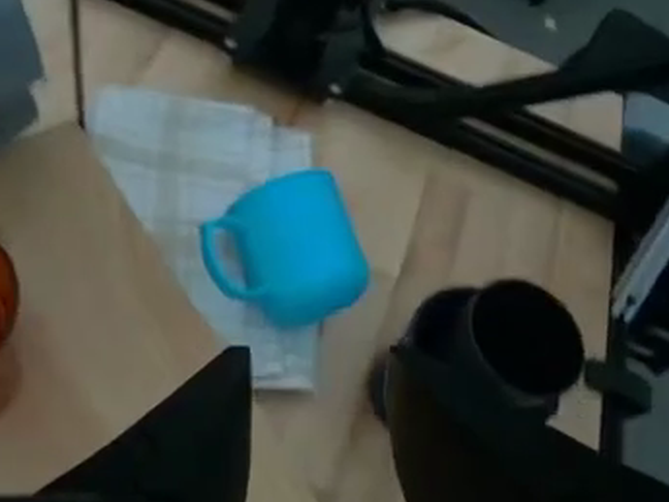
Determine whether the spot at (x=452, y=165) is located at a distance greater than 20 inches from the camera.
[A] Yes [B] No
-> A
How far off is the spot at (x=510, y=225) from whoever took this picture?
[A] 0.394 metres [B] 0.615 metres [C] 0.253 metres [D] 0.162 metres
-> B
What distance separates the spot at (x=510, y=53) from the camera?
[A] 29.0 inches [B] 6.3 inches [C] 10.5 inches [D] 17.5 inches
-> A
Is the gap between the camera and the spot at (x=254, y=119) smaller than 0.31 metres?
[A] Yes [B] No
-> B
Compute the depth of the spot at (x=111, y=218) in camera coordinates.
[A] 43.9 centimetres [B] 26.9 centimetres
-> A
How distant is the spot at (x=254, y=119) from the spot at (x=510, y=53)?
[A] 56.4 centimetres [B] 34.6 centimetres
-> B
